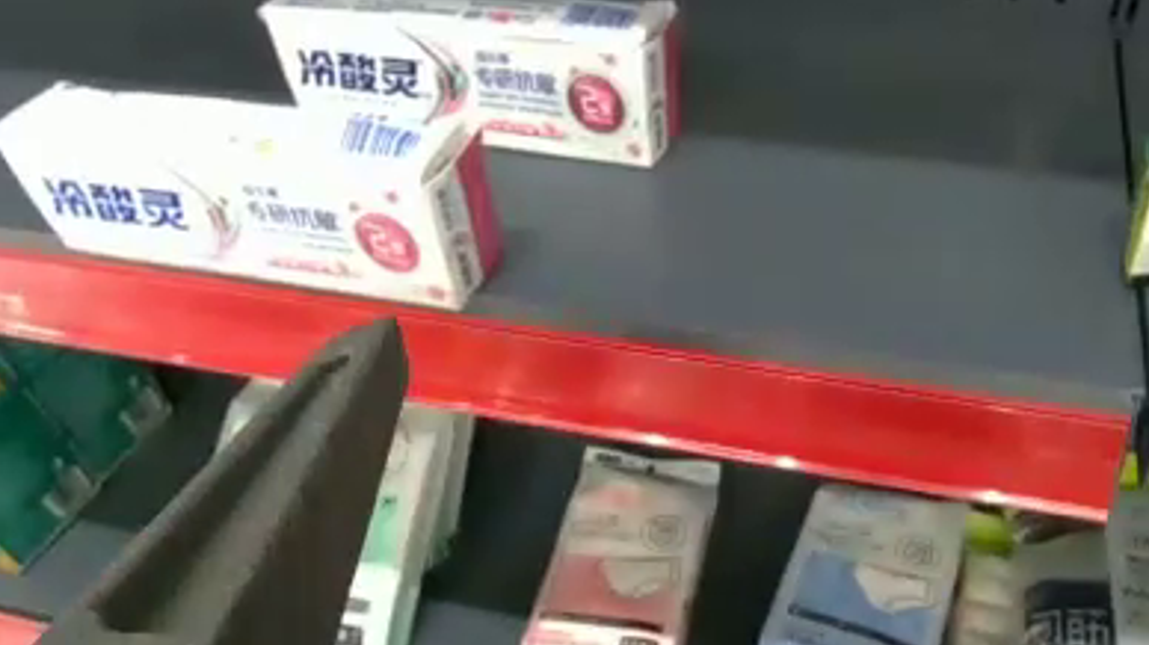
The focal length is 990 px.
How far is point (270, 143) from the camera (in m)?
0.364
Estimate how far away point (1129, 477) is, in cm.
34.4
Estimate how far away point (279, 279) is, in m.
0.407
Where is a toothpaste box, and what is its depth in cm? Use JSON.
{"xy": [543, 63], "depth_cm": 43.6}
